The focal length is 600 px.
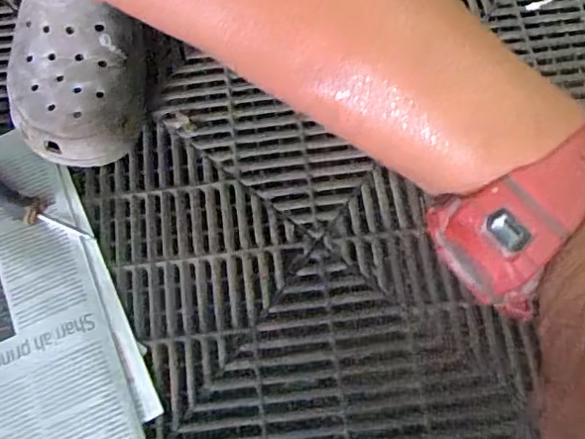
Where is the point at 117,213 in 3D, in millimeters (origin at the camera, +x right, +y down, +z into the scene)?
(-152, -8, 516)

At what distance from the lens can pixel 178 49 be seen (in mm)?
549

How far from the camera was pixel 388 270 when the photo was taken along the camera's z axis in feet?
1.685

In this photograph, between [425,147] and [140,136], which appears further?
[140,136]

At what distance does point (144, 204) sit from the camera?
0.519 meters

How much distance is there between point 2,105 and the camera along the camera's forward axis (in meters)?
0.534

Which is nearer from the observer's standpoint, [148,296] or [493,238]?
[493,238]

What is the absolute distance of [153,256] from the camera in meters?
0.510

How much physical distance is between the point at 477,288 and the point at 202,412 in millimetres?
296

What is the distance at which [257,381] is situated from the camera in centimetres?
49.1

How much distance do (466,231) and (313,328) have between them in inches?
11.49

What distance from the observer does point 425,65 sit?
0.205m

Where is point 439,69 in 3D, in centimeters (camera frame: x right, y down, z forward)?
(5.1, -5.3, 20.6)

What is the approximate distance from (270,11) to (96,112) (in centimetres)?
32.7

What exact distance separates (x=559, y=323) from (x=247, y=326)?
326mm

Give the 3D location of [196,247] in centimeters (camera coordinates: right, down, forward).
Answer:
(-8.2, 2.0, 51.4)

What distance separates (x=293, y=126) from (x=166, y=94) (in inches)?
4.86

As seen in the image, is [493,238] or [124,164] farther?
[124,164]

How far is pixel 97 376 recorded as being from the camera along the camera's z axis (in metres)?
0.479

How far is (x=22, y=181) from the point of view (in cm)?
50.9

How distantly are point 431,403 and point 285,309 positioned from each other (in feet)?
0.426
